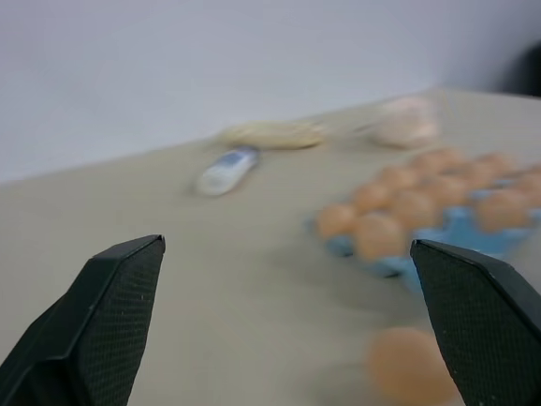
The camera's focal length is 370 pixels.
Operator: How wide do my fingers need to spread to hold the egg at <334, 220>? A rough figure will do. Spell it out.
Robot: Thirty-five millimetres.
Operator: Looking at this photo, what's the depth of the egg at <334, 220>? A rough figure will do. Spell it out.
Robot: Three hundred three millimetres.
